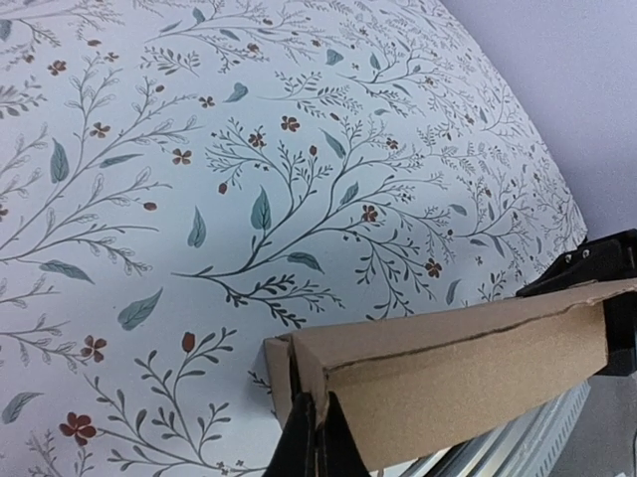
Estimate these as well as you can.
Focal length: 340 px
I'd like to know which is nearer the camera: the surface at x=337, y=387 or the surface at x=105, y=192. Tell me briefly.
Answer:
The surface at x=337, y=387, I think.
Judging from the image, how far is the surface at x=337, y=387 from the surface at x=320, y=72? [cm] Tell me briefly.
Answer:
That's roughly 29.1cm.
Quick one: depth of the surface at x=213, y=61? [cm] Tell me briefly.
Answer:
It's roughly 25.4cm from the lens.
